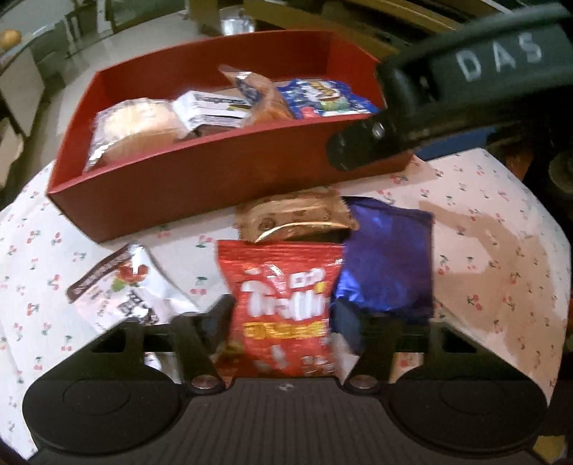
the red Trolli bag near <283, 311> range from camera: 14.3 centimetres
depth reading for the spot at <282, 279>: 15.2 centimetres
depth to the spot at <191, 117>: 18.4 centimetres
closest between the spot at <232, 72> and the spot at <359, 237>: the spot at <359, 237>
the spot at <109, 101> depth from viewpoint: 21.8 centimetres
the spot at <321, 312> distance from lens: 14.4 centimetres
